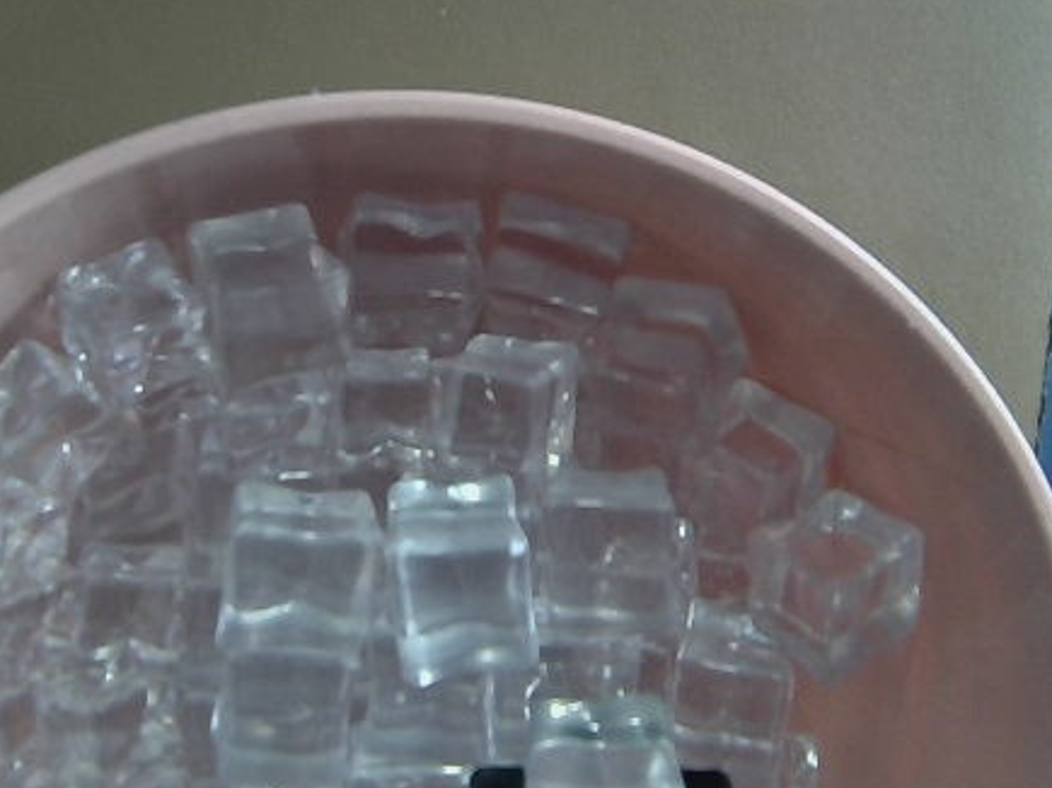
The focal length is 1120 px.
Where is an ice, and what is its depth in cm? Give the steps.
Location: (830, 574)
Endpoints: (762, 627), (915, 530)
Size in the image = √((915 - 762)² + (627 - 530)²) = 181 px
Physical size ≈ 3.2 cm
Distance = focal length · physical size / size in the image = 1120 · 3.2 / 181 = 19.8 cm
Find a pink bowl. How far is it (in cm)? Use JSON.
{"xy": [980, 719], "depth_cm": 18.1}
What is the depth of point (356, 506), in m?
0.191
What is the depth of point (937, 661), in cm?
19.0
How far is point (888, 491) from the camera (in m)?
0.193
